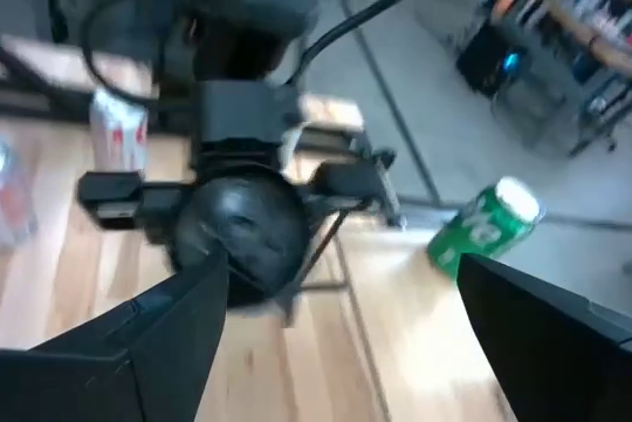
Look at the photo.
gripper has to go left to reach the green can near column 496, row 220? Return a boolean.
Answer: False
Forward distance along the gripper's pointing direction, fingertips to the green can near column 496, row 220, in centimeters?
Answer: 25.3
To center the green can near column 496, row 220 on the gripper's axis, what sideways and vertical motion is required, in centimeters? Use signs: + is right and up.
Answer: (16.6, -9.0)
